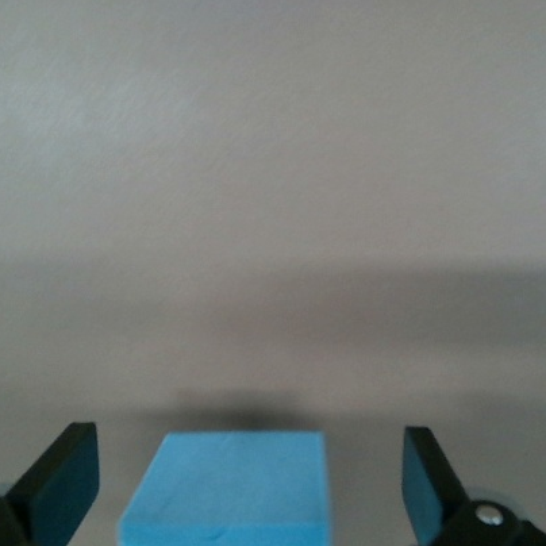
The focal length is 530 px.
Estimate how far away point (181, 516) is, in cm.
15.3
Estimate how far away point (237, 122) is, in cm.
19.5
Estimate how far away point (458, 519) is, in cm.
10.4
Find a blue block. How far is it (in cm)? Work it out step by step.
Pixel: (225, 502)
Endpoints: (131, 500), (327, 500)
Apparent span = 327 - 131 = 196 px
Physical span ≈ 6.0 cm
Distance = focal length * physical span / apparent span = 530 * 6.0 / 196 = 16.2 cm
